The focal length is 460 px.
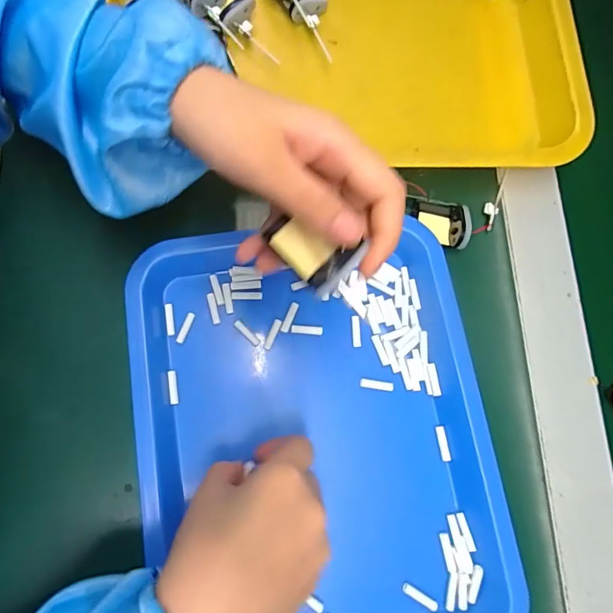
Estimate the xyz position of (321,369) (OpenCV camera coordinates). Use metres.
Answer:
(0.009, 0.044, 0.334)

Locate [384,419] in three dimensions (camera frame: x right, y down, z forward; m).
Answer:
(0.052, 0.079, 0.334)

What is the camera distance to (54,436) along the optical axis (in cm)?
30.6

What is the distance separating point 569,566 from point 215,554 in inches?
10.29

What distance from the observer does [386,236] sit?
0.685 ft

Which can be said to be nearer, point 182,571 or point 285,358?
point 182,571

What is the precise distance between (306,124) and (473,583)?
30.4 cm

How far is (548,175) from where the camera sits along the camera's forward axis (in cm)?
38.8

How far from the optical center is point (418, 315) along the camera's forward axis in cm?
34.7

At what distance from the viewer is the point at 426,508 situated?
1.076 feet

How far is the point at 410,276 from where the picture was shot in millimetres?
349

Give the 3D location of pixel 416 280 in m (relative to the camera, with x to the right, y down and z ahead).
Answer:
(0.079, -0.020, 0.347)

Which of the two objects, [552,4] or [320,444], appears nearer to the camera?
[320,444]

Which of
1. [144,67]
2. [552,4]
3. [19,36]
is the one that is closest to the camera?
[144,67]

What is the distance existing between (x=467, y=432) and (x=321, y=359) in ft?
0.365

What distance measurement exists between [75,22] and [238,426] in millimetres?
255

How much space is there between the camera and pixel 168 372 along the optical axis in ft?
1.035

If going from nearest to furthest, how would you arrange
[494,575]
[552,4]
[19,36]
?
[19,36] < [494,575] < [552,4]

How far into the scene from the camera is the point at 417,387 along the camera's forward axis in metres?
0.338

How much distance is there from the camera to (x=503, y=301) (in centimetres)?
36.1

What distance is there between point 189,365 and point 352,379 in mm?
116

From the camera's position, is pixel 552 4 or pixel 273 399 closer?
pixel 273 399

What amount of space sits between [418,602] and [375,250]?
241 mm
